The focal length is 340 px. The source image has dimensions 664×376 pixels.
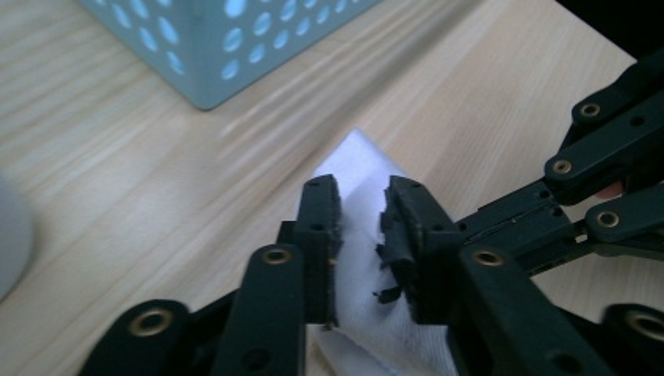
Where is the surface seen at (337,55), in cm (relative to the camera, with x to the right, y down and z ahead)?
(0.3, -7.4, 18.9)

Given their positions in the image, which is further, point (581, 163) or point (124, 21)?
point (124, 21)

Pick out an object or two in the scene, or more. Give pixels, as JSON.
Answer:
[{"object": "folded white cloth", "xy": [356, 160]}]

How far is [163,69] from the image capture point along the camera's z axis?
0.463 ft

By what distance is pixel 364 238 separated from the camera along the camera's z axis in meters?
0.093

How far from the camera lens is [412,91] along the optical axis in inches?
7.64

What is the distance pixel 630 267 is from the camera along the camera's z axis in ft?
0.605

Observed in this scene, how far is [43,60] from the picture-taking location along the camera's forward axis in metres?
0.139

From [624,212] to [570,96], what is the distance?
0.596 feet

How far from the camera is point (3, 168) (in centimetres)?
11.9

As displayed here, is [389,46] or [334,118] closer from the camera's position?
[334,118]

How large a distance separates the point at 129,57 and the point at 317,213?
0.130 meters

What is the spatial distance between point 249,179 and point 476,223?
0.090 meters

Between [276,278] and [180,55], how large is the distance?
0.330ft

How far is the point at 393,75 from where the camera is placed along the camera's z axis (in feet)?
0.641

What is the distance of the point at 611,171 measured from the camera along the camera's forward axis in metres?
0.110

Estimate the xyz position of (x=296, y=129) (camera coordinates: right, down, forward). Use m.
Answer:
(-0.017, -0.028, 0.160)

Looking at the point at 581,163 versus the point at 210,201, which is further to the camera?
the point at 210,201
